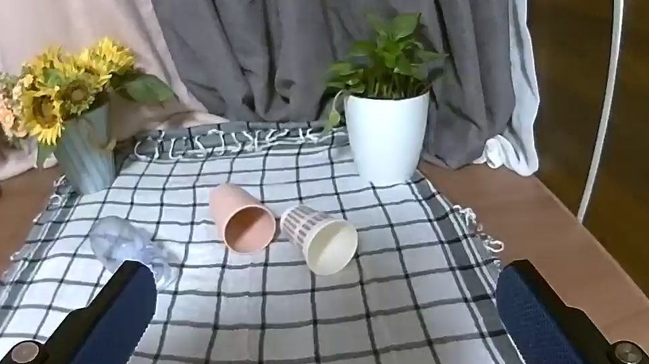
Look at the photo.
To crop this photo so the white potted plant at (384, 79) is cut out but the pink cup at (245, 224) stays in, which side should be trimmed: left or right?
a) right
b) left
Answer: a)
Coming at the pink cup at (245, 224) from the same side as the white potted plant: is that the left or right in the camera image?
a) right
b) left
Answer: a)
